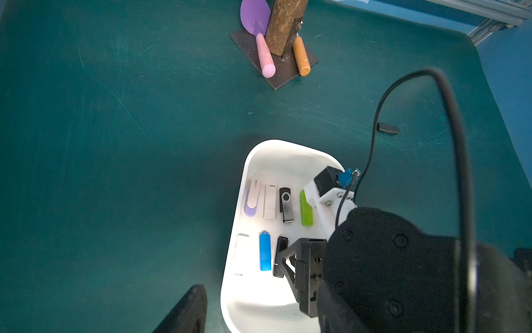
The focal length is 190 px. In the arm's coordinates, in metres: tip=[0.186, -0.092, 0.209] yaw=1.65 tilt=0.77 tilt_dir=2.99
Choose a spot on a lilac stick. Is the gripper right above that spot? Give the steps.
Lilac stick: pixel (252, 199)
Where the gripper would land: (234, 248)
Offset right in the image: about 0.026 m
Offset up in the image: about 0.068 m
Image right, in the arm's axes = (cos(yaw), sin(yaw)) = (cos(1.65), sin(1.65)) = (-0.079, 0.997)
Image up, in the arm's axes = (-sin(yaw), cos(yaw)) = (-0.997, -0.079)
Move = offset right * image right + offset up * image up = 0.026 * (-0.079, 0.997) + 0.068 * (-0.997, -0.079) = (-0.070, 0.021) m
Goal = tip + move = (0.186, -0.092) + (-0.070, 0.021) = (0.116, -0.071) m
Distance to move = sqrt((-0.070)^2 + 0.021^2) = 0.073 m
Lined up (within 0.02 m)? 0.073 >= 0.02, so no
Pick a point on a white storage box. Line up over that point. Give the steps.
White storage box: pixel (252, 300)
Where the gripper would land: (234, 248)
Offset right in the image: about 0.030 m
Offset up in the image: about -0.068 m
Image right, in the arm's axes = (cos(yaw), sin(yaw)) = (cos(1.65), sin(1.65)) = (-0.079, 0.997)
Image up, in the arm's axes = (-sin(yaw), cos(yaw)) = (-0.997, -0.079)
Move = offset right * image right + offset up * image up = 0.030 * (-0.079, 0.997) + (-0.068) * (-0.997, -0.079) = (0.065, 0.035) m
Goal = tip + move = (0.186, -0.092) + (0.065, 0.035) = (0.251, -0.057) m
Distance to move = sqrt(0.065^2 + 0.035^2) = 0.074 m
Lined up to begin with (within 0.02 m)? 0.074 >= 0.02, so no
